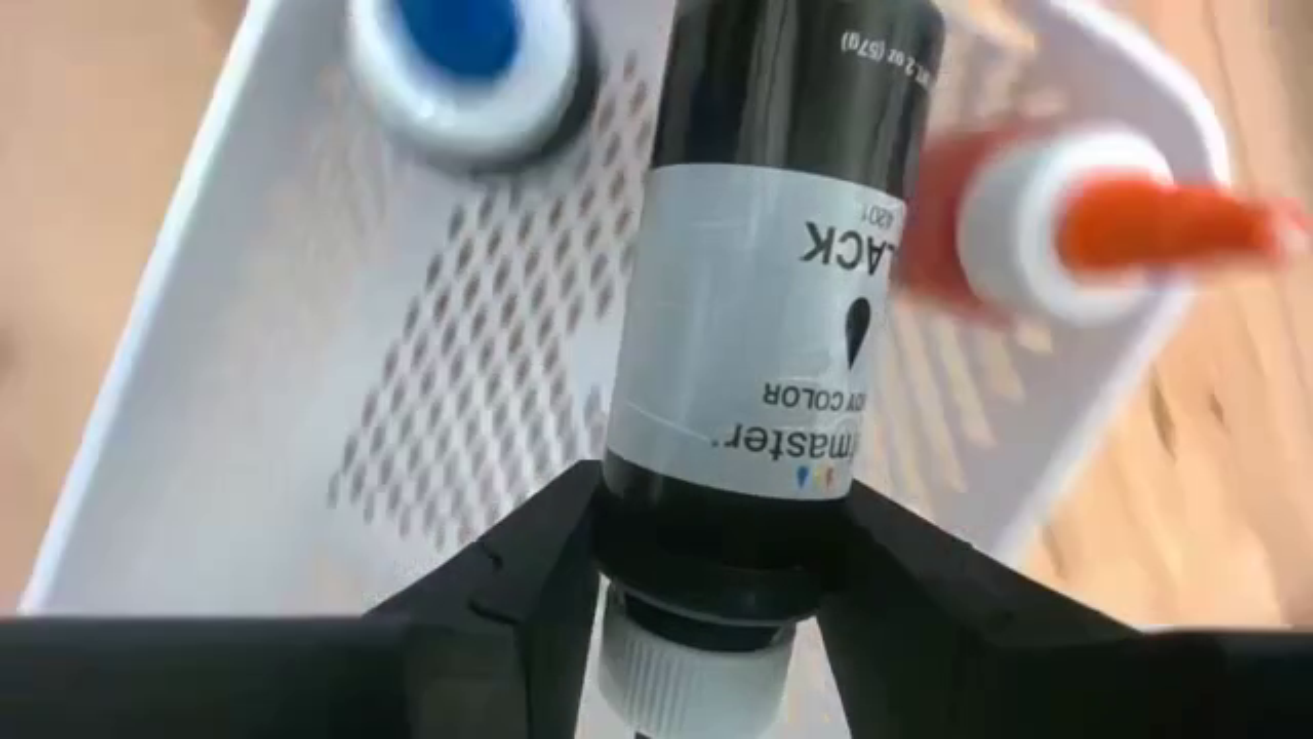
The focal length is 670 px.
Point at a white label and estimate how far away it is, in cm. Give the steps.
Pixel: (768, 243)
Edges: (726, 488), (780, 172)
Size in the image = sqrt((780 - 726)^2 + (488 - 172)^2) = 321 px
Actual size: about 3.6 cm
Distance = focal length * actual size / size in the image = 670 * 3.6 / 321 = 7.5 cm
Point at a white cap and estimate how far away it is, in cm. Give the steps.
Pixel: (686, 694)
Edges: (601, 661), (782, 694)
Size in the image = sqrt((782 - 601)^2 + (694 - 661)^2) = 184 px
Actual size: about 2.5 cm
Distance = focal length * actual size / size in the image = 670 * 2.5 / 184 = 9.1 cm
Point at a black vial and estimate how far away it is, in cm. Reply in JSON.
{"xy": [801, 74], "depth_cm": 7.2}
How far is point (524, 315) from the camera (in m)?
0.188
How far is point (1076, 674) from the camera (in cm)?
4.6
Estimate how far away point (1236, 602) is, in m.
0.244
